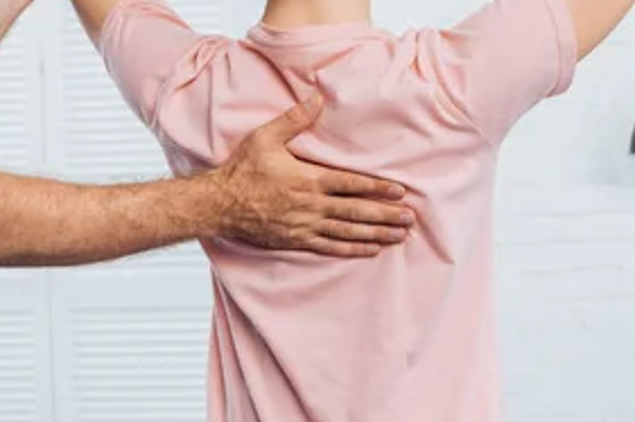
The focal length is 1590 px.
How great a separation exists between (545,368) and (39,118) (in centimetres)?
143

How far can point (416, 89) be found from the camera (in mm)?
1463

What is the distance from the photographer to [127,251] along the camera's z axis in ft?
4.84

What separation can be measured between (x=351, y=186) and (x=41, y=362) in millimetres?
2647

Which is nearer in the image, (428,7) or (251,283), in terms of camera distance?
(251,283)

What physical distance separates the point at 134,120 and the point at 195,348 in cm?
59

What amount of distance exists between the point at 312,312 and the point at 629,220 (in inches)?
104

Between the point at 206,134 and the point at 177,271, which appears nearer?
the point at 206,134

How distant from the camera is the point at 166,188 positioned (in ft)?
4.88

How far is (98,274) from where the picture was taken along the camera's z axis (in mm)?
3949

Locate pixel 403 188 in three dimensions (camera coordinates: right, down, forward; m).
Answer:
(0.08, -0.02, 1.48)

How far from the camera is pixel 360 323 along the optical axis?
1.51m

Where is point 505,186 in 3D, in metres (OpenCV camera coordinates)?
(0.48, -0.06, 4.05)

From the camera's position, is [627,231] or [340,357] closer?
[340,357]

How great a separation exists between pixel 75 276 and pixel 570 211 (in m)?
1.26

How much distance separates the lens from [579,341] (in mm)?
4064

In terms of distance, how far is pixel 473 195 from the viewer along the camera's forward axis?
1.52 meters

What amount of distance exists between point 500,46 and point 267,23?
9.3 inches

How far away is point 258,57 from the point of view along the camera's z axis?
156 centimetres

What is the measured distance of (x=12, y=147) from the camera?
3.96 m

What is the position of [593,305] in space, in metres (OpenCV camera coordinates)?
(0.70, 0.24, 4.06)
